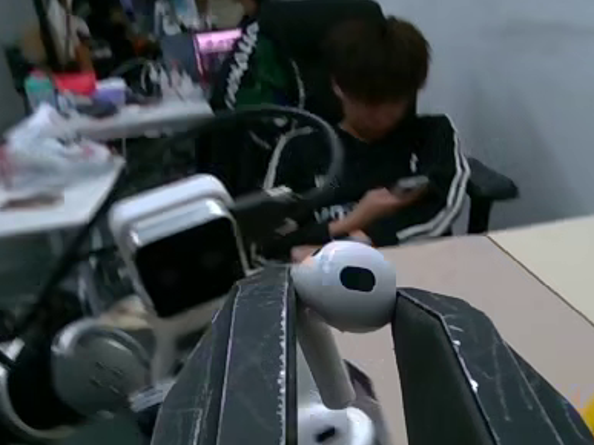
Prompt: What depth would a depth sensor at the camera report for the surface at (464,362)? I need it in mm.
Response: 70 millimetres

Prompt: Point to a single earbud, then give the depth in mm.
Response: (343,290), 99 millimetres

